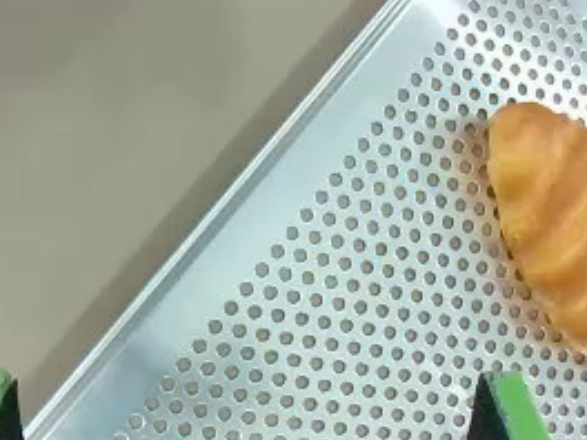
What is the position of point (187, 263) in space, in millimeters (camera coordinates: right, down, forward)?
(-34, 14, 261)

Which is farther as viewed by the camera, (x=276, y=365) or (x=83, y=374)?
(x=276, y=365)

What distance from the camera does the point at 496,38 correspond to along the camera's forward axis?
0.298m

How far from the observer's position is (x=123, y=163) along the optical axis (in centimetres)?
26.0

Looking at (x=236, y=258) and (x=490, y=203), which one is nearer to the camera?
(x=236, y=258)

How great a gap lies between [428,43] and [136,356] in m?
0.152

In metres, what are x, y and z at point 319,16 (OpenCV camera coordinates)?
(0.009, -0.072, 0.281)

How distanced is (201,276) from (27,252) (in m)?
0.057

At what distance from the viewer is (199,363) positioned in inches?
10.27

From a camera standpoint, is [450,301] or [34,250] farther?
[450,301]

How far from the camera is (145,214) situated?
0.261 m

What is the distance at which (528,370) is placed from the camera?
29.2 centimetres

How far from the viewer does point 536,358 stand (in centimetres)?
29.3

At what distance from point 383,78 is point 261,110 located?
4.6cm

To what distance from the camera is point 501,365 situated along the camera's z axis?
0.290 m

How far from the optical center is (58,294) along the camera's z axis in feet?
0.827

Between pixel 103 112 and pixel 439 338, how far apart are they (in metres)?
0.141
